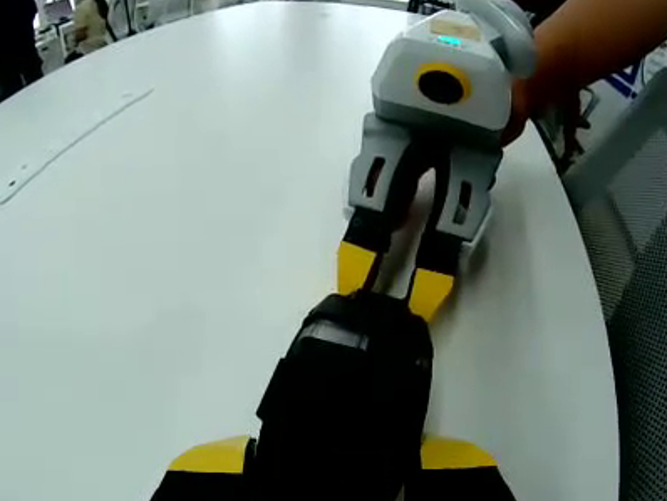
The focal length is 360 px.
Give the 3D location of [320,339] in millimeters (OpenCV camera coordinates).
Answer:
(-3, 24, 93)

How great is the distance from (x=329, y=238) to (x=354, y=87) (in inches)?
11.99

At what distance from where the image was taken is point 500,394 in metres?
0.17

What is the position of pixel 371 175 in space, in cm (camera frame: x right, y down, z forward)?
(2.2, -4.6, 21.0)

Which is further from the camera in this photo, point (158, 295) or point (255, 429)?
point (158, 295)

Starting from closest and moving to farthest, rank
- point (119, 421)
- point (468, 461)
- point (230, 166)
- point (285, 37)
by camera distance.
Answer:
point (468, 461) → point (119, 421) → point (230, 166) → point (285, 37)

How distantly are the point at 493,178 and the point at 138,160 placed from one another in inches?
12.89

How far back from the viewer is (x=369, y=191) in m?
0.21

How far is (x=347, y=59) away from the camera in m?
0.57

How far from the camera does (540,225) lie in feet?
0.87

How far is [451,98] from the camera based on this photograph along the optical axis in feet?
0.49

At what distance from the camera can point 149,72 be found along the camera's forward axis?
0.55 meters

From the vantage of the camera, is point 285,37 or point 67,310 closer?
point 67,310

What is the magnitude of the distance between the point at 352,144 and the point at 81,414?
12.44 inches

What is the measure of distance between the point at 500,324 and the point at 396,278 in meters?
0.07

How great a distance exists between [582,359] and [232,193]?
0.28 m

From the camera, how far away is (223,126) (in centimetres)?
36.6

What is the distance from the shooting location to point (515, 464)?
0.14 metres

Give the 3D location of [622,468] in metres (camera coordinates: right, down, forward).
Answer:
(0.189, 0.142, 0.140)

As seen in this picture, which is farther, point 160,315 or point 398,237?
point 398,237

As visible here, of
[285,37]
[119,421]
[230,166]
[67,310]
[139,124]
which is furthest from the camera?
[285,37]

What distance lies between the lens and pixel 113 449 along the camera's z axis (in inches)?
5.33

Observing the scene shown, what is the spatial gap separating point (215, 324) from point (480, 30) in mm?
211
